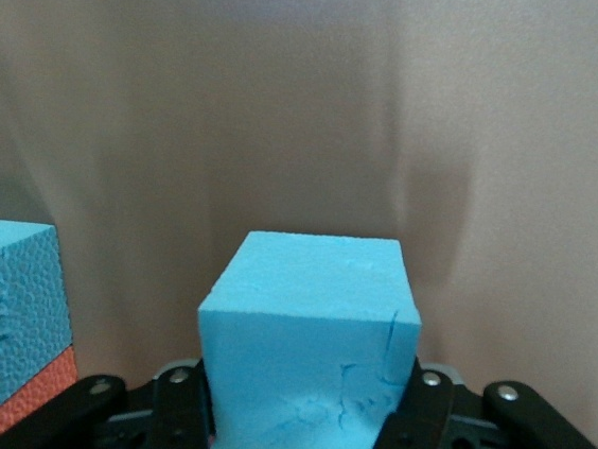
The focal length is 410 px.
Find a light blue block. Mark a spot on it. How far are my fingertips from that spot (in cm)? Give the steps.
Where the fingertips would meet: pixel (316, 354), depth: about 16.4 cm
Light blue block: pixel (310, 316), depth: about 10.7 cm
Forward = object depth - fingertip depth = 10.7 - 16.4 = -5.7 cm
Right of the fingertips: about 0.2 cm
Down from the fingertips: about -3.2 cm
Total distance = sqrt(forward^2 + right^2 + down^2) = sqrt((-5.7)^2 + 0.2^2 + (-3.2)^2) = 6.5 cm
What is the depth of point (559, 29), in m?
0.141
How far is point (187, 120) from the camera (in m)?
0.158
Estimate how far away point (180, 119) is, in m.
0.158
